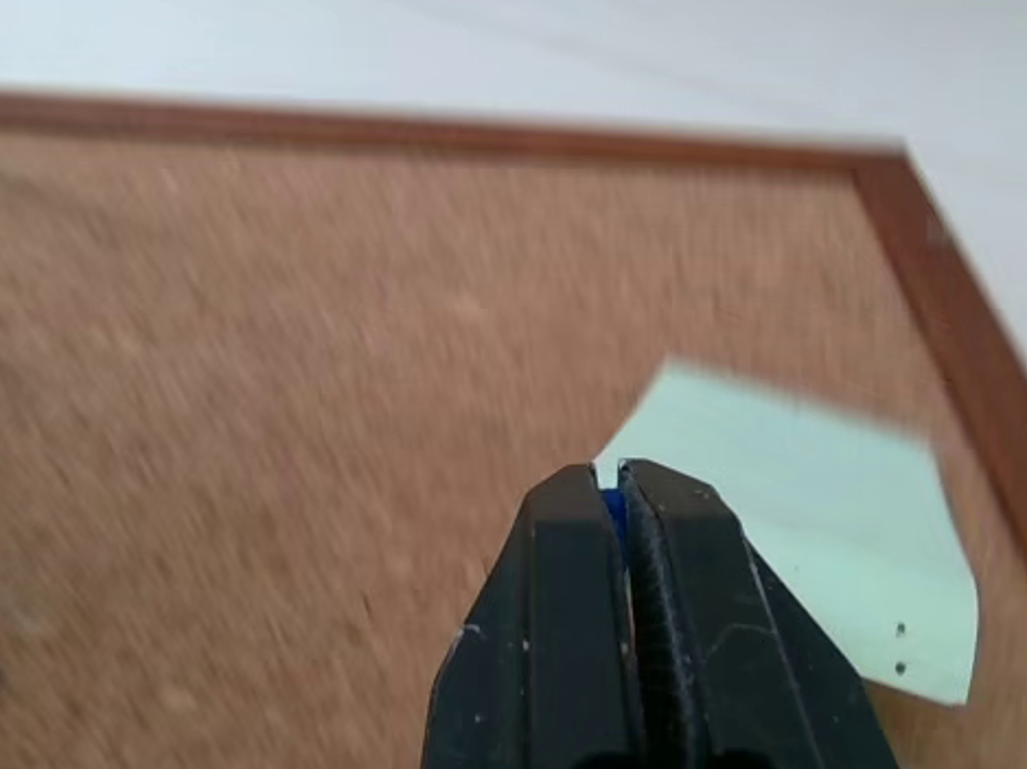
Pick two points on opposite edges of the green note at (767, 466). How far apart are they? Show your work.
True size ≈ 6.8 cm
Opposite edges: (651, 381), (978, 620)
Apparent size = √((978 − 651)² + (620 − 381)²) = 405 px
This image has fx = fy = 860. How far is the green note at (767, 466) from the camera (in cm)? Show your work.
Depth = focal length × true size / apparent size = 860 × 6.8 / 405 = 14.4 cm
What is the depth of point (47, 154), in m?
0.21
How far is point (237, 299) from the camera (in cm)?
17.6
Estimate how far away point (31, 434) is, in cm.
14.7
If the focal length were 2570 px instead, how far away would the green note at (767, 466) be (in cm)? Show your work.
Depth = focal length × true size / apparent size = 2570 × 6.8 / 405 = 43.2 cm
